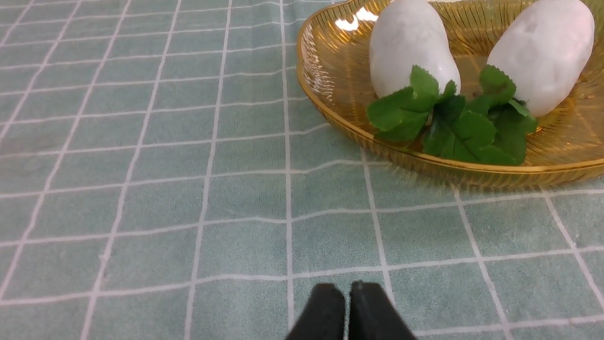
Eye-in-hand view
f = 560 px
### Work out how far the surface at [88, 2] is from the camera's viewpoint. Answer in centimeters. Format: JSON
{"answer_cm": 54.5}

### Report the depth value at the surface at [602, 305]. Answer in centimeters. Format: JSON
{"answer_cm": 24.6}

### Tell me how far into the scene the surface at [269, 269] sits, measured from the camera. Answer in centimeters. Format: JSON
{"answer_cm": 27.9}

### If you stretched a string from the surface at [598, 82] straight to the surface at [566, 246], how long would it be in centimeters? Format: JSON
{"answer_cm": 16.0}

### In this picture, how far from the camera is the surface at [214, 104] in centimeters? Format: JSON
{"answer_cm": 39.8}

